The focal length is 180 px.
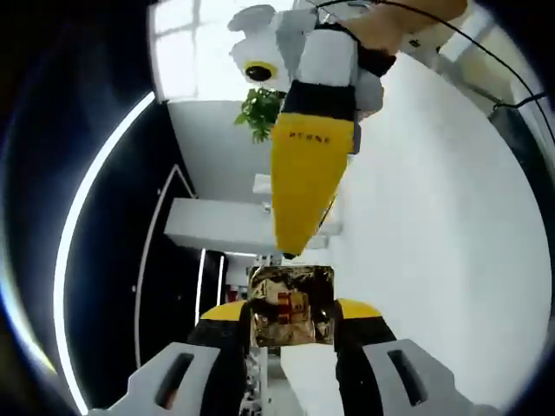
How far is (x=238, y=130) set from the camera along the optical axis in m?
2.489

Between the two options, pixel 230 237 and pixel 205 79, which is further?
pixel 230 237

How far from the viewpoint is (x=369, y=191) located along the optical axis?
0.284m

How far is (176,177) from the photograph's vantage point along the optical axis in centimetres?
305.4

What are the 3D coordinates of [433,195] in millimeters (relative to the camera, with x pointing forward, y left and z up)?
(151, -159, 25)

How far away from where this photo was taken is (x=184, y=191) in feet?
11.353

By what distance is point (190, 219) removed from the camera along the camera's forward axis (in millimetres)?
2793

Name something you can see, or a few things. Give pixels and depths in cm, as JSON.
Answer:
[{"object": "white table", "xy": [434, 243], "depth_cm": 14.6}, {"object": "small shiny gold-brown jar", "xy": [291, 305], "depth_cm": 11.3}]

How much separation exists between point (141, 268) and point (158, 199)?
115.6cm

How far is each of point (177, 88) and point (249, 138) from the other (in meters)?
1.414

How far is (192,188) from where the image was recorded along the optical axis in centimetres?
372.9

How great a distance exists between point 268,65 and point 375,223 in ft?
0.830

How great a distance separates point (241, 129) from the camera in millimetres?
2478

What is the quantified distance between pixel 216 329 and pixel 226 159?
3299 millimetres

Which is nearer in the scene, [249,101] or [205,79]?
[249,101]

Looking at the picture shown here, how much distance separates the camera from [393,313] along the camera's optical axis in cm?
18.8

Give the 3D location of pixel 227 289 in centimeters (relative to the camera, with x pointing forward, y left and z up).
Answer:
(510.2, 179.8, -218.9)

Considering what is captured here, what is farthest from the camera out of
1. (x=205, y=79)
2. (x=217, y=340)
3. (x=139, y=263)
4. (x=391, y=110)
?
(x=139, y=263)
